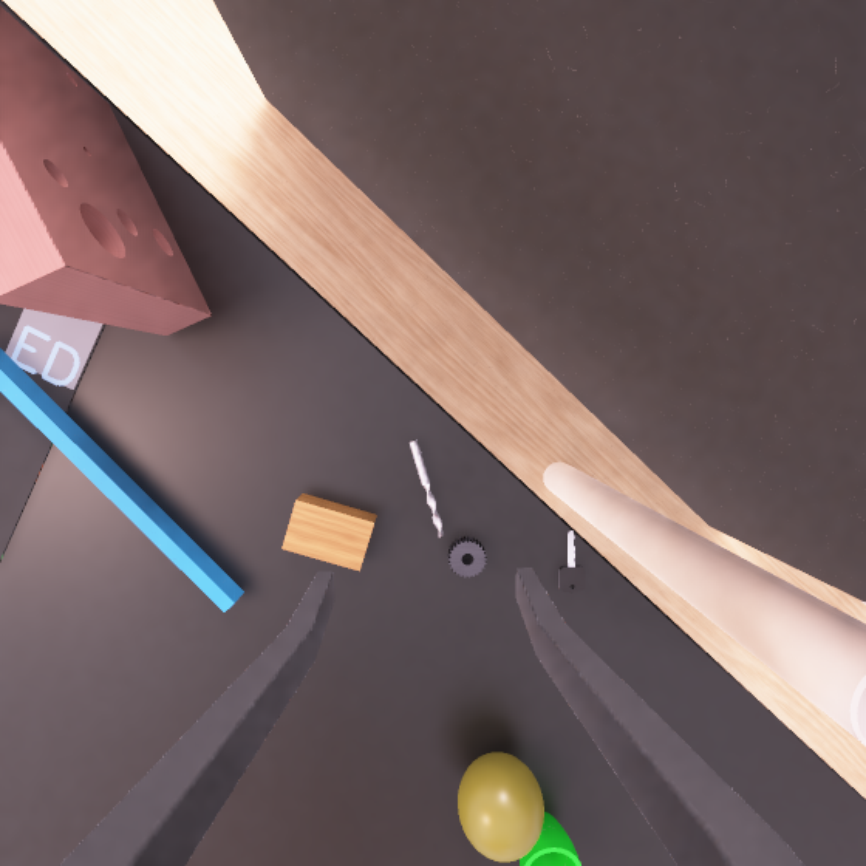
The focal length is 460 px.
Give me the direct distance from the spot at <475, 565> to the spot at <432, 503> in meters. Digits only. 0.059
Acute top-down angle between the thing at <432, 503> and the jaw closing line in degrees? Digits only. 74
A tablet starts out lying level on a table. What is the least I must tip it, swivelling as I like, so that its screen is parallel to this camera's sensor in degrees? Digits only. 6
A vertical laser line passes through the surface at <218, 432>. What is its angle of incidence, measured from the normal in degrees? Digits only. 0
